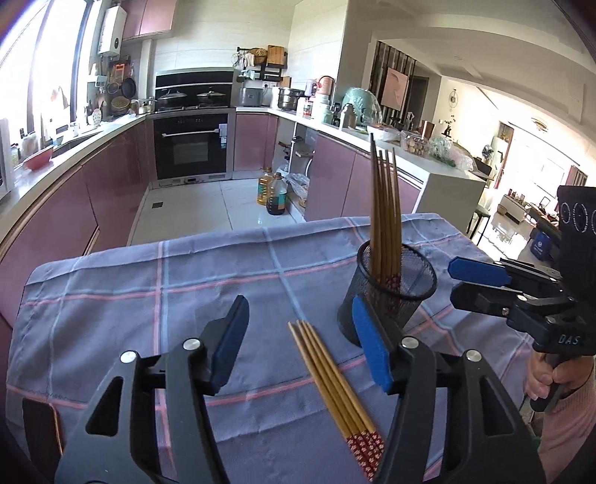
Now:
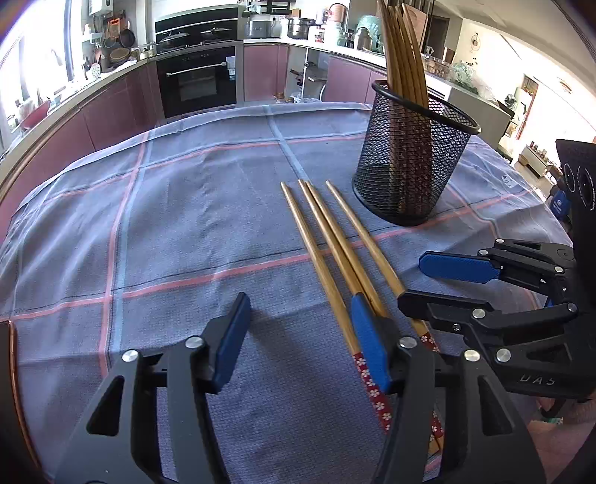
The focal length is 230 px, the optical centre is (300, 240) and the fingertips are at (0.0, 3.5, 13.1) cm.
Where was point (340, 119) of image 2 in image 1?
[327, 243]
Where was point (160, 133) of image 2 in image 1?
[174, 250]
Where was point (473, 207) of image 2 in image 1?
[434, 318]
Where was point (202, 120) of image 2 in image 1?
[211, 242]
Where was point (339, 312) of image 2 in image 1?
[334, 412]
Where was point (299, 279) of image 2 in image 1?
[302, 397]
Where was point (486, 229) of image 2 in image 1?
[443, 340]
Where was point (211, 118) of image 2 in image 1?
[218, 241]
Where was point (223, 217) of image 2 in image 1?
[244, 353]
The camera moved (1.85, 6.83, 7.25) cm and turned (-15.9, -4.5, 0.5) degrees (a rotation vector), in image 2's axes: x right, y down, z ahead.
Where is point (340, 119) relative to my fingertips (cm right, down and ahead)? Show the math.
Same point in image 1: (327, 243)
Lens distortion: too large to triangulate
Estimated depth ≈ 27.9 cm
Right of the camera ≈ 5.4 cm
Down from the camera ≈ -16.6 cm
Offset = (right, down, depth) − fingertips = (5.4, -16.6, 27.9) − (0.0, 3.5, 13.1) = (5.4, -20.1, 14.8) cm
Between the fingers? no
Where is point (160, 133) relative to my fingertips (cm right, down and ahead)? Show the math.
Same point in image 1: (174, 250)
Lens distortion: too large to triangulate
Estimated depth ≈ 22.7 cm
Right of the camera ≈ -17.7 cm
Down from the camera ≈ -13.5 cm
Offset = (right, down, depth) − fingertips = (-17.7, -13.5, 22.7) − (0.0, 3.5, 13.1) = (-17.7, -17.0, 9.6) cm
Between the fingers? no
